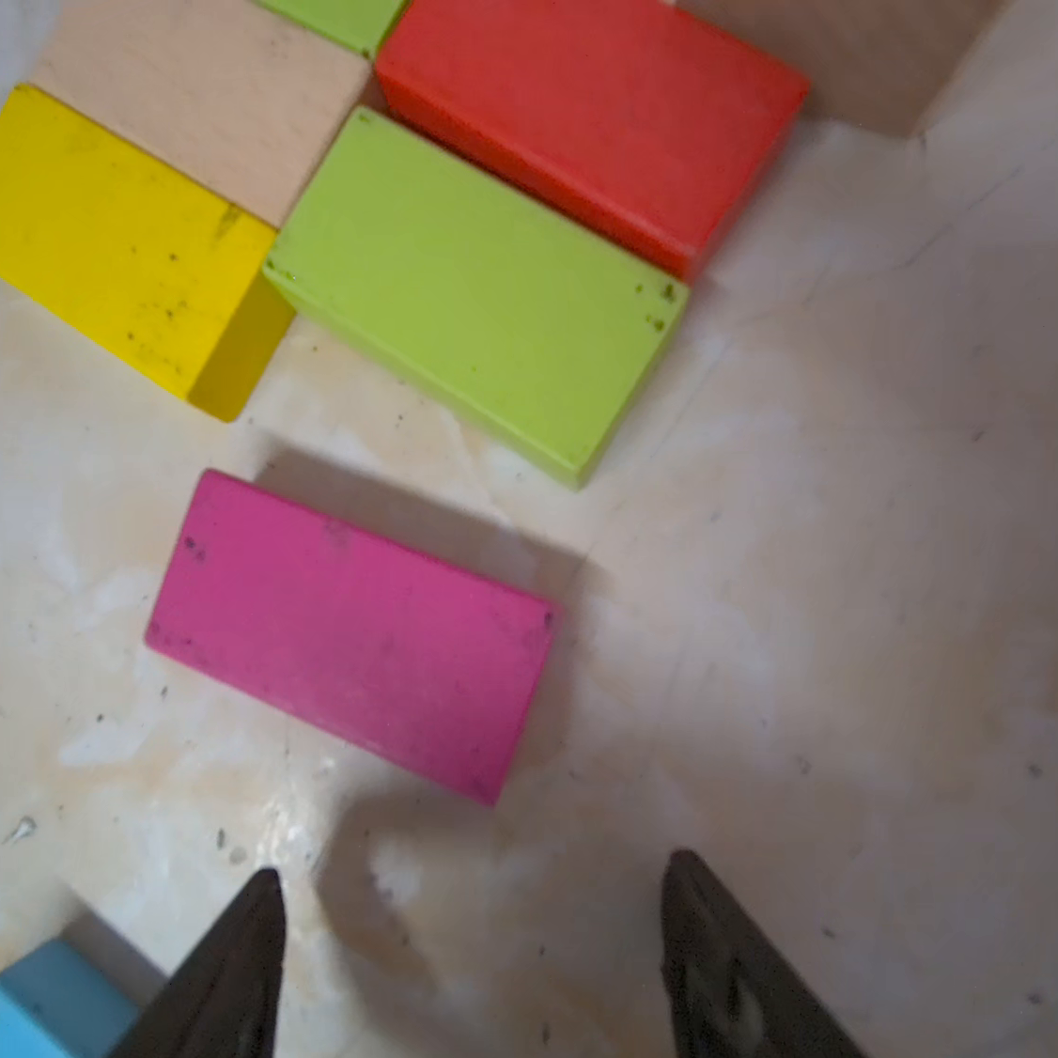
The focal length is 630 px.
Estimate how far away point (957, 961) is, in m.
0.090
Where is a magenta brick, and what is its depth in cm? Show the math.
Pixel: (349, 633)
Opposite edges: (168, 566), (529, 708)
Apparent size = sqrt((529 - 168)**2 + (708 - 566)**2) = 388 px
True size ~ 6.0 cm
Distance = focal length * true size / apparent size = 630 * 6.0 / 388 = 9.7 cm
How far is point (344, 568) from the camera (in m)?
0.095
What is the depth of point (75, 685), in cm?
11.8
